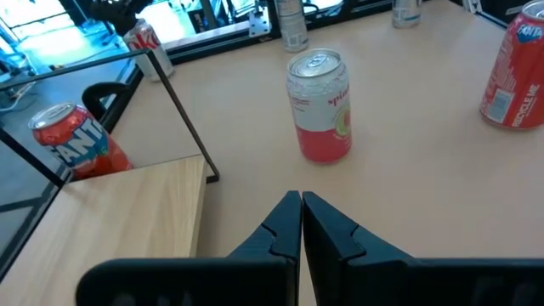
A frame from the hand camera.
Give an estimate of the distance between the point at (506, 50) and the point at (144, 200). (Unit: cm)
41.0 centimeters.
distance from camera to the point at (144, 200)? (Unit: cm)
30.1 centimeters.
Can you tell how far the point at (278, 122) is from the camera? (Unit: cm)
42.6 centimeters.
